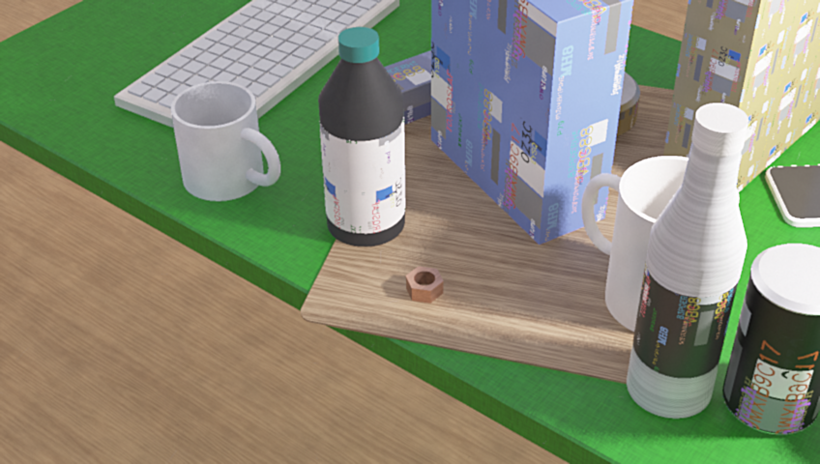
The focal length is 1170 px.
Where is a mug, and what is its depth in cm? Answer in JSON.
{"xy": [221, 148], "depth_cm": 96.8}
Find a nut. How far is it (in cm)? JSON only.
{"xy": [424, 278], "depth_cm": 91.3}
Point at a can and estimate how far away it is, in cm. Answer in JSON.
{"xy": [777, 343], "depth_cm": 74.5}
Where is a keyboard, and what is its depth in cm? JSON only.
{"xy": [255, 52], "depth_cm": 115.4}
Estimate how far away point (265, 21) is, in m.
1.20
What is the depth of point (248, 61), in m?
1.14
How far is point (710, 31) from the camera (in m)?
0.90
